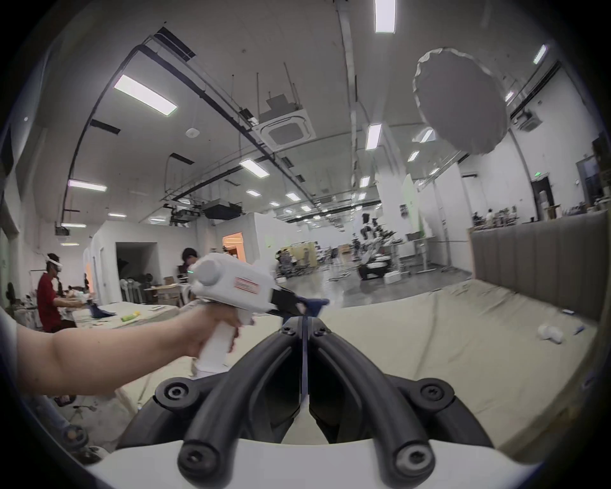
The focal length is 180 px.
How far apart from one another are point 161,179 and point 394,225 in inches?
388.54

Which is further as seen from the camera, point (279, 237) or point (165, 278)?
point (279, 237)

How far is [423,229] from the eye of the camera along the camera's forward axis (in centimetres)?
330.8

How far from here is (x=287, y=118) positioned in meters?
2.76

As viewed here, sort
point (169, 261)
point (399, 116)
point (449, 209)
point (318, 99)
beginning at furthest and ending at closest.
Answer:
point (169, 261), point (399, 116), point (318, 99), point (449, 209)

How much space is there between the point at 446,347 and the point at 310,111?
640.2 centimetres

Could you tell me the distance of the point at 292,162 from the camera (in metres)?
7.92

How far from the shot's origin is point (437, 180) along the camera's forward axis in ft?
8.90

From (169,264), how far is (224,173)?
175.97 inches

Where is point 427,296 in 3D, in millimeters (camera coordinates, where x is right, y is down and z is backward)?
(812, 345, -998)

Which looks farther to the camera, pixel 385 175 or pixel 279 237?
pixel 279 237

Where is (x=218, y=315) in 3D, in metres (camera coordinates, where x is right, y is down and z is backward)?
(-0.134, 0.108, -0.245)

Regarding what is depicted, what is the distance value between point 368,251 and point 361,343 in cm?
370.1

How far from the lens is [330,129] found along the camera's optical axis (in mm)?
5897

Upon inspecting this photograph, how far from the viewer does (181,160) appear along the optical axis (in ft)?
17.98

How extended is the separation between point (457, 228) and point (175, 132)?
7.67 meters

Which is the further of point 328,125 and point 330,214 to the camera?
point 330,214

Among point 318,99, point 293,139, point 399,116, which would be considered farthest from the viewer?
point 399,116

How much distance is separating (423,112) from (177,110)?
5.73 m

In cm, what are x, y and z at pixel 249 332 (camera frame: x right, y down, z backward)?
(-36.3, 56.4, -104.5)

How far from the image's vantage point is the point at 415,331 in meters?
0.65

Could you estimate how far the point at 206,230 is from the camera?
25.017ft

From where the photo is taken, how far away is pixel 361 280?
417.9cm
